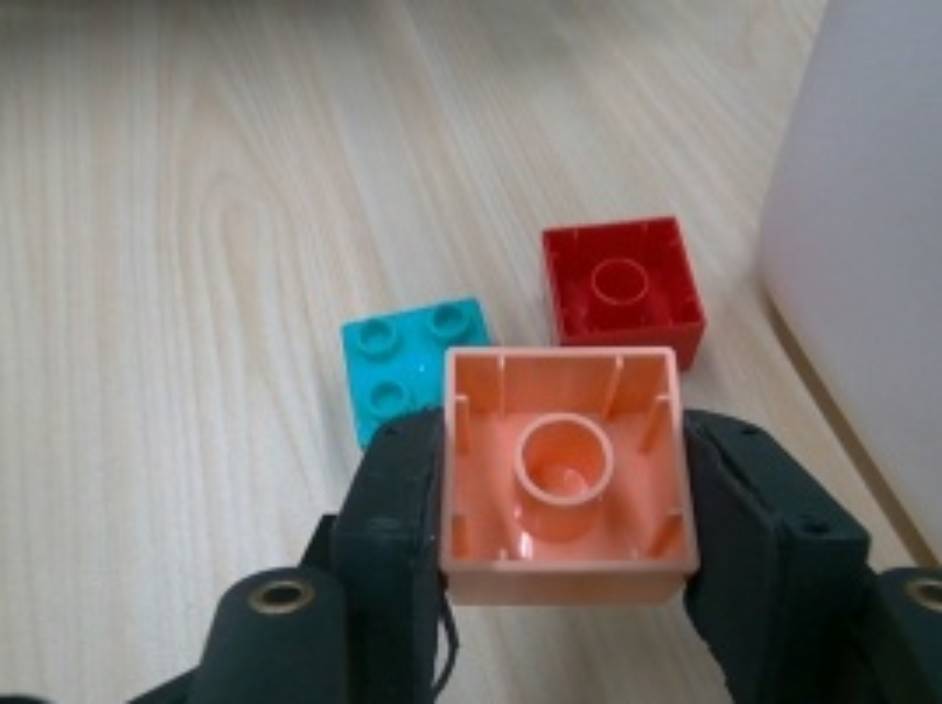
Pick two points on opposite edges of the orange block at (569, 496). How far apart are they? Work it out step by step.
Actual size ~ 3.3 cm
Endpoints: (569, 348), (569, 600)
Size in pixels = 600 - 348 = 252 px
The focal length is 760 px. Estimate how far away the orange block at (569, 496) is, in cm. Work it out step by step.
Distance from the camera = focal length * actual size / size in pixels = 760 * 3.3 / 252 = 10.0 cm
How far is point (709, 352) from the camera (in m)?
0.185
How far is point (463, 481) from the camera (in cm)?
10.3
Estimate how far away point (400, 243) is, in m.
0.205
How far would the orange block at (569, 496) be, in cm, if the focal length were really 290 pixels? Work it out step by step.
Distance from the camera = focal length * actual size / size in pixels = 290 * 3.3 / 252 = 3.8 cm
